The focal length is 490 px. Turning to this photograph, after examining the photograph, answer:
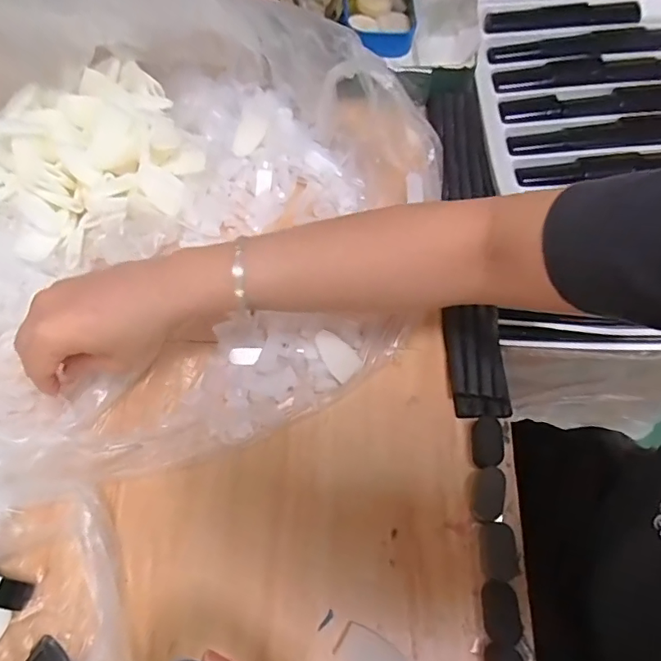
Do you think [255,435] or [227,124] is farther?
[227,124]

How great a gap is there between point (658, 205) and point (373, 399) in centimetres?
21.1

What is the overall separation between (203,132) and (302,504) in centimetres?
36.6

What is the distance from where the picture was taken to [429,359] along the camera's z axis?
1.314ft

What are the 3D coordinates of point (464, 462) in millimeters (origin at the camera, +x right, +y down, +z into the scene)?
(99, 101, 364)

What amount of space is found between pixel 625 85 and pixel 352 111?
0.32m

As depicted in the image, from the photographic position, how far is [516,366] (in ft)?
2.54

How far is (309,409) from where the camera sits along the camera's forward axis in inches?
14.57

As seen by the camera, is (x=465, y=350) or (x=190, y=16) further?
(x=190, y=16)

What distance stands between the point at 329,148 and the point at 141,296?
0.894 ft

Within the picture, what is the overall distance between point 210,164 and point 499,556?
408mm

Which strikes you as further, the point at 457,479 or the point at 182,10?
the point at 182,10

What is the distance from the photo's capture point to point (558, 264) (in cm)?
28.0

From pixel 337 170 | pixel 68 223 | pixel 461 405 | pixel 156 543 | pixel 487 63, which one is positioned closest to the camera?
pixel 156 543

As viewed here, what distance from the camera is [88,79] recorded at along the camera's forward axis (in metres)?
0.46

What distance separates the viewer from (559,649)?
0.36 m

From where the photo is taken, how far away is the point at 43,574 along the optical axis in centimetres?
32.0

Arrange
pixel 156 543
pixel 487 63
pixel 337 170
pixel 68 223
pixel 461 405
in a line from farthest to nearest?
pixel 487 63 > pixel 337 170 > pixel 68 223 > pixel 461 405 > pixel 156 543

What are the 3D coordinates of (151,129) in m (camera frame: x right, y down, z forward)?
(-0.163, -0.178, 0.447)

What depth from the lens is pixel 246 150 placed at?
483 mm

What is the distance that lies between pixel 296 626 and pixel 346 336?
0.709 feet

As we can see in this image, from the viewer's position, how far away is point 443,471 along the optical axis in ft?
1.18

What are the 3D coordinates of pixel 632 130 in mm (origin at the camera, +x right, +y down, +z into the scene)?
(318, -207, 554)
